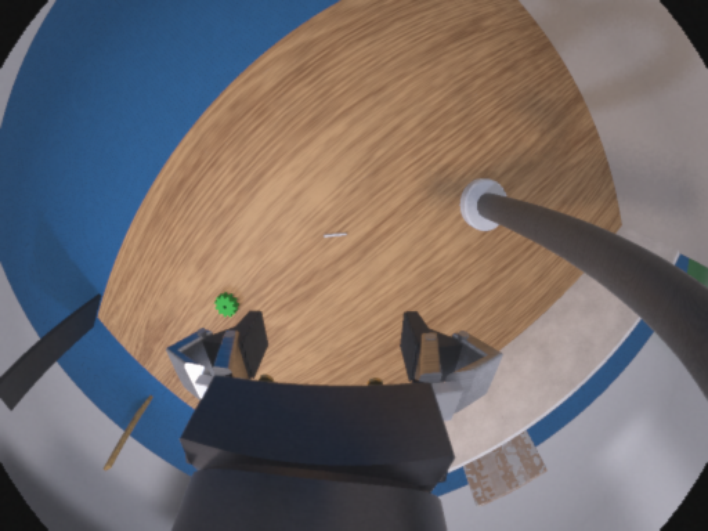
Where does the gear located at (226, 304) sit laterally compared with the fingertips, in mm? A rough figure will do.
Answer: 227 to the left
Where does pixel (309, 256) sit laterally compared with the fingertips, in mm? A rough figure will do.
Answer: 62 to the left
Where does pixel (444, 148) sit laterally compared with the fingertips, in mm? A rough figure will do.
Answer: 161 to the right
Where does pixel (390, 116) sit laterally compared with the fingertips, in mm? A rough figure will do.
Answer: 71 to the right
